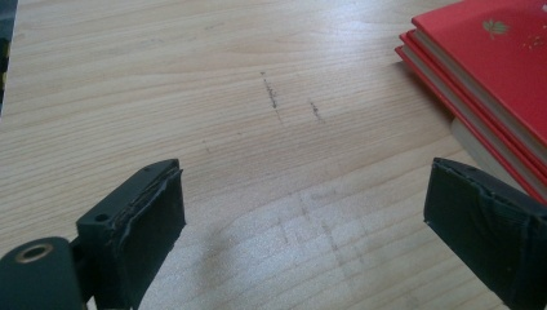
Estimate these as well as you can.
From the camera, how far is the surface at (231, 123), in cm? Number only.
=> 15.6
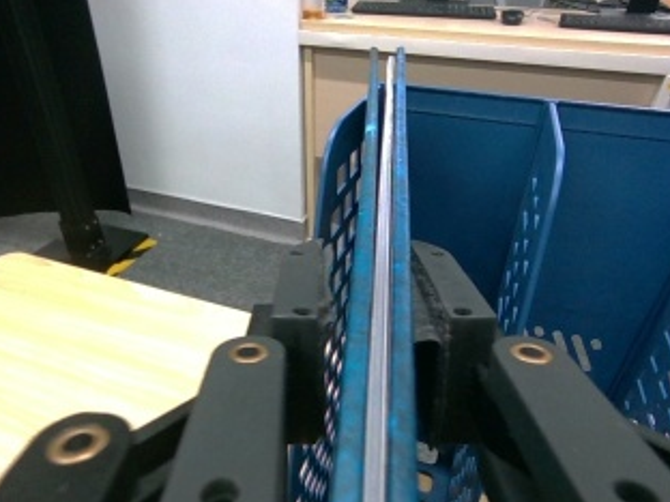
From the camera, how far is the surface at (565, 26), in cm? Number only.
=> 127.5
